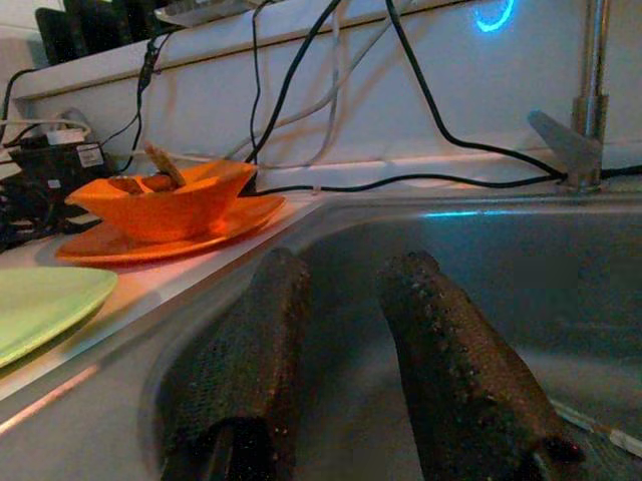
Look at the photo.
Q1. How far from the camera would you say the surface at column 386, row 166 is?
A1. About 51 cm.

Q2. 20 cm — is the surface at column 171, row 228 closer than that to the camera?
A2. No

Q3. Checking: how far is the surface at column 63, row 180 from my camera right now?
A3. Estimated at 61 cm.

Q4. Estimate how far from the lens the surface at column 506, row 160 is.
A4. It's 44 cm away.

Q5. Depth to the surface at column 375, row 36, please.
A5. Looks like 46 cm.

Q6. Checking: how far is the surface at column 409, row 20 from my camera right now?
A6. 44 cm or so.

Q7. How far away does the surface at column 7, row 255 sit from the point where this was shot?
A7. Close to 46 cm.

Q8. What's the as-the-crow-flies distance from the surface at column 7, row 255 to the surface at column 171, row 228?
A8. About 23 cm apart.

